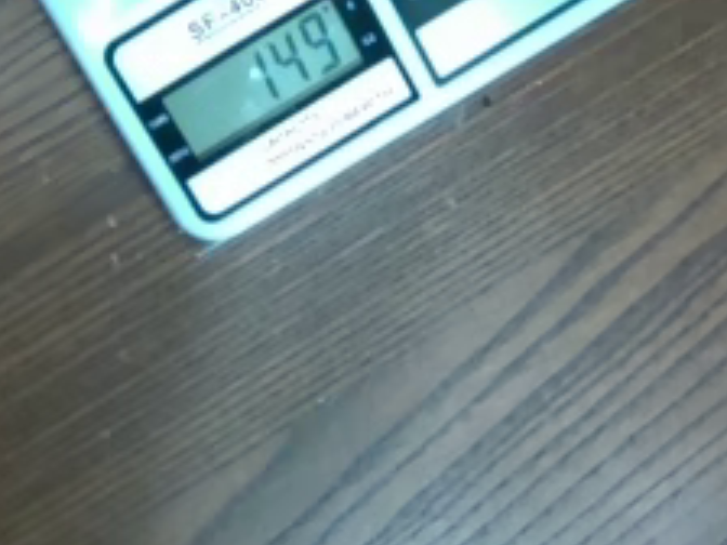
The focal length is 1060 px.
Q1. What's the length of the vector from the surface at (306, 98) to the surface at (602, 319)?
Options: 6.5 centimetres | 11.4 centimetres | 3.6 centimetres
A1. 11.4 centimetres

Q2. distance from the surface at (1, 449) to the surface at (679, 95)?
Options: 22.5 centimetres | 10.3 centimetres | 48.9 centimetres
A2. 22.5 centimetres

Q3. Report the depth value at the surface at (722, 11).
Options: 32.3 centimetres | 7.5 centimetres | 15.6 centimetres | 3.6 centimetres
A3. 32.3 centimetres

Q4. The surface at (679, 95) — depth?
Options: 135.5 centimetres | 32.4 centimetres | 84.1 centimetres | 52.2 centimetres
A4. 32.4 centimetres

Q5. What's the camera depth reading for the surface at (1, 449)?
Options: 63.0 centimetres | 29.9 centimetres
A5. 29.9 centimetres

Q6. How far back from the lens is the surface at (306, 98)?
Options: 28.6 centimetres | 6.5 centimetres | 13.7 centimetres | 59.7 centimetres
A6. 28.6 centimetres

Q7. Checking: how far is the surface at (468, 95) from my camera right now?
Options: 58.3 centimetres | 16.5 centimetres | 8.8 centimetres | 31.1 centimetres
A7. 31.1 centimetres

